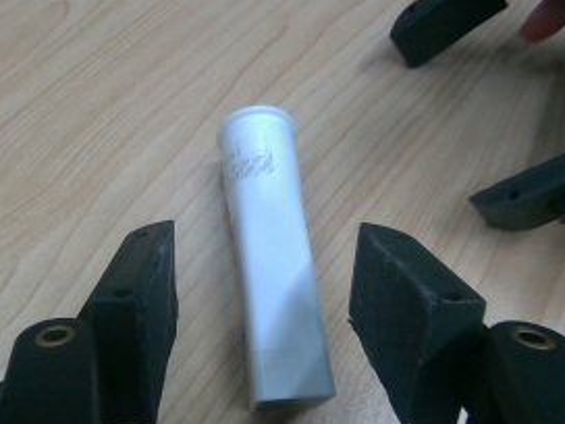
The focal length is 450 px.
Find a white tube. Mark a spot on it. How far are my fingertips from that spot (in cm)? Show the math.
Where the fingertips would meet: at (262, 275), depth ≈ 11.4 cm
White tube: at (289, 364), depth ≈ 10.7 cm
Forward = object depth - fingertip depth = 10.7 - 11.4 = -0.7 cm
Right of the fingertips ≈ 0.6 cm
Down from the fingertips ≈ 2.1 cm
Distance = √(forward² + right² + down²) = √((-0.7)² + 0.6² + 2.1²) = 2.3 cm
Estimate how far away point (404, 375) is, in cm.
7.6
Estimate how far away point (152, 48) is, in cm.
19.7
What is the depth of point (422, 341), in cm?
7.1
